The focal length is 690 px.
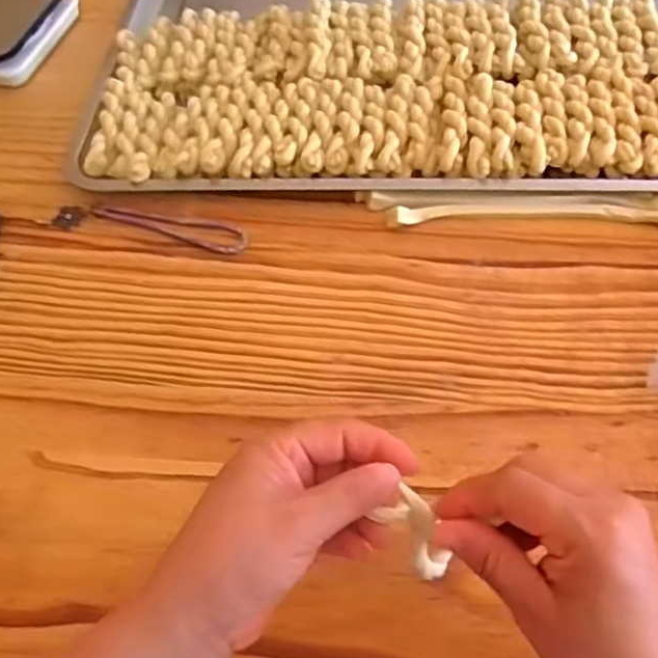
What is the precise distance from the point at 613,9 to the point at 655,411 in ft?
1.148

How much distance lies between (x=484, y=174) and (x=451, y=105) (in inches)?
2.60

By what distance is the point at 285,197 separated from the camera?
0.543 metres

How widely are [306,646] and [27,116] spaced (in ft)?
1.652

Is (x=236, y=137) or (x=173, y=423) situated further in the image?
(x=236, y=137)

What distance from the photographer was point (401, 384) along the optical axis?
45.2cm

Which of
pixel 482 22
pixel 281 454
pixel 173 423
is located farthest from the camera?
pixel 482 22

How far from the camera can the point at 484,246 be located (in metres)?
0.500

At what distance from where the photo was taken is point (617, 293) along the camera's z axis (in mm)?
464

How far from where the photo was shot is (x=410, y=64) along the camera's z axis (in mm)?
569

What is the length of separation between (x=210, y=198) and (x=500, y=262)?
230 mm

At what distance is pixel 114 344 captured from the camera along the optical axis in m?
0.502

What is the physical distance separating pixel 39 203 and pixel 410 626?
428 mm

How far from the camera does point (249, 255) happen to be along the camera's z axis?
1.703 ft

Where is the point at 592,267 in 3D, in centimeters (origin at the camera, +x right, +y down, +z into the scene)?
(18.6, -4.4, 47.8)

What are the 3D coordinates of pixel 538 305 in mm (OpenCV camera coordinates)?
(144, -16, 468)

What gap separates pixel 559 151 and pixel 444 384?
0.200 metres

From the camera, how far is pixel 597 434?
418 mm

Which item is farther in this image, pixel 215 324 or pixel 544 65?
pixel 544 65

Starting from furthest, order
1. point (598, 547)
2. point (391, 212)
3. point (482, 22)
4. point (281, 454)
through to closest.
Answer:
point (482, 22) → point (391, 212) → point (281, 454) → point (598, 547)

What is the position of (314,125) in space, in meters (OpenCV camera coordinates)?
(-0.010, -0.158, 0.544)

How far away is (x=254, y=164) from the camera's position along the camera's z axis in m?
0.534
